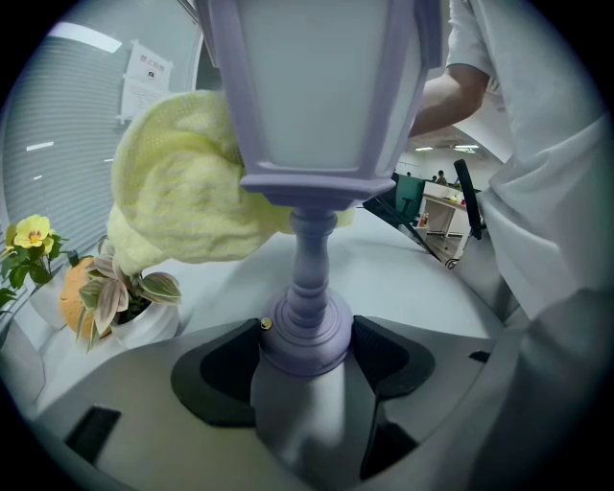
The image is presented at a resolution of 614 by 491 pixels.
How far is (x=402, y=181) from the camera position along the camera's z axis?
2027 mm

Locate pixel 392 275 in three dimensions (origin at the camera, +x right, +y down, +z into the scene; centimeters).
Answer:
(11.5, 3.9, 17.5)

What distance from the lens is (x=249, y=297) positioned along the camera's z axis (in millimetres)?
140

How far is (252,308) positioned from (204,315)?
0.049 metres

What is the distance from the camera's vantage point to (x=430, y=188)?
6.075ft

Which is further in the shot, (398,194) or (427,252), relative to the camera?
(398,194)

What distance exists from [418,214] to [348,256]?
2.805 m

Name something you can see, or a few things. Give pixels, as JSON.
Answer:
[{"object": "lilac lantern-style lamp", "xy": [322, 115]}, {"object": "yellow cloth", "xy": [183, 182]}]

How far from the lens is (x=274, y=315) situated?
3.95 inches

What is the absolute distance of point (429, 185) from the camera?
1.854 m

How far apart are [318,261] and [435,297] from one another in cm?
17.3

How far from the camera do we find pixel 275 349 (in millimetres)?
87

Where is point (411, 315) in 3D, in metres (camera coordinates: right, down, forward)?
(0.104, 0.068, 0.118)

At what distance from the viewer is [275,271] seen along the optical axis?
0.181 m

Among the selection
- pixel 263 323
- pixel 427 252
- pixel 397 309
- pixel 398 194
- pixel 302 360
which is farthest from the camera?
pixel 398 194

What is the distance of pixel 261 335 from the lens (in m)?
0.093

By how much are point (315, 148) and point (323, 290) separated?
0.200 feet

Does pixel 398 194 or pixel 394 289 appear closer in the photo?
pixel 394 289
